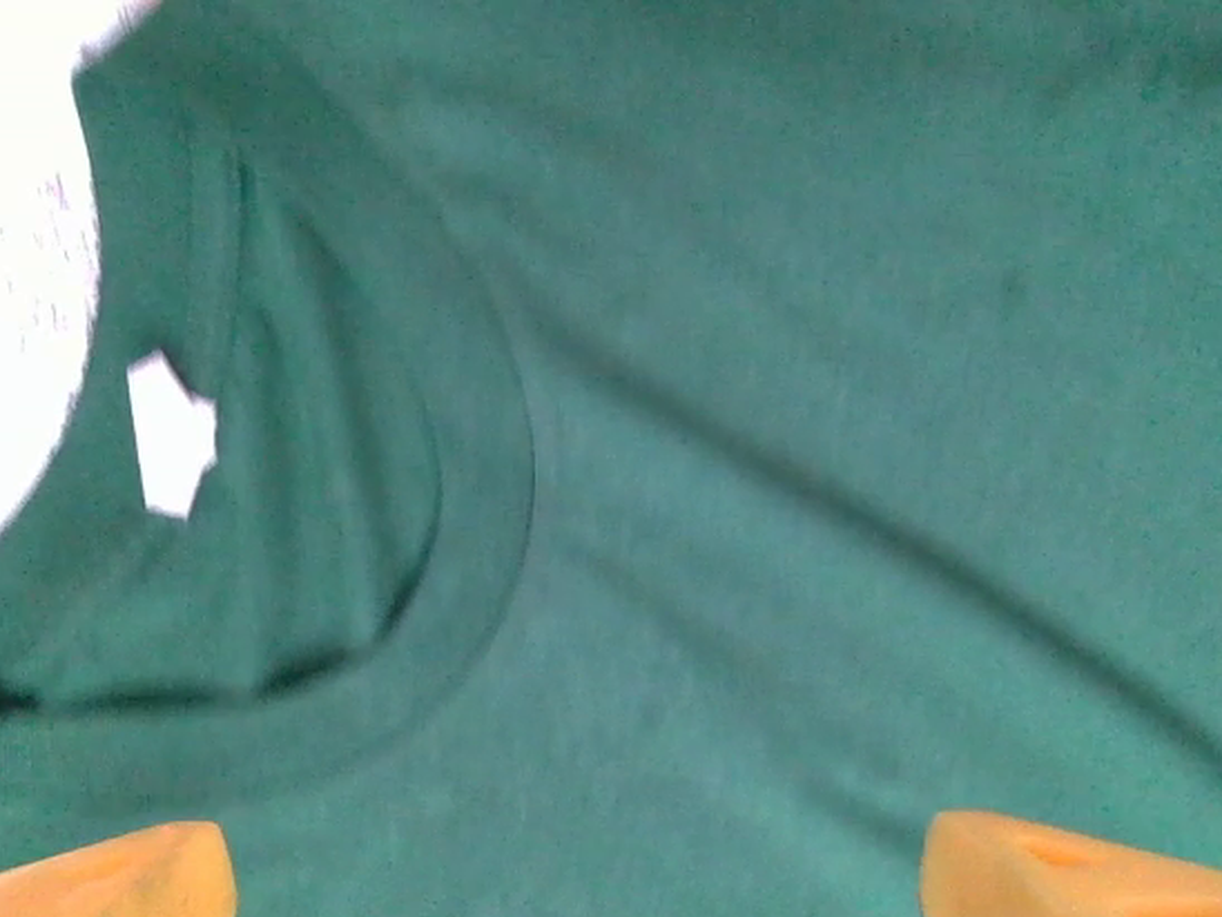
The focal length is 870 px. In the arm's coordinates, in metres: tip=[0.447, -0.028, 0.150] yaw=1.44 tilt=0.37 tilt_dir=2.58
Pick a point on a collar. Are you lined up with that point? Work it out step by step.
Collar: at (487, 558)
Going straight down, the gripper lands at: (490, 612)
Error right in the image ≈ -0.001 m
Error up in the image ≈ 0.014 m
Image right, in the arm's axes = (cos(yaw), sin(yaw)) = (cos(1.44), sin(1.44)) = (0.130, 0.991)
Image up, in the arm's axes = (-sin(yaw), cos(yaw)) = (-0.991, 0.130)
Move = error right × image right + error up × image up = -0.001 × (0.130, 0.991) + 0.014 × (-0.991, 0.130) = (-0.014, 0.001) m
Goal = tip + move = (0.447, -0.028) + (-0.014, 0.001) = (0.433, -0.027) m
Distance to move = √((-0.014)² + 0.001²) = 0.014 m
Lined up (within 0.02 m)? 0.014 < 0.02, so yes
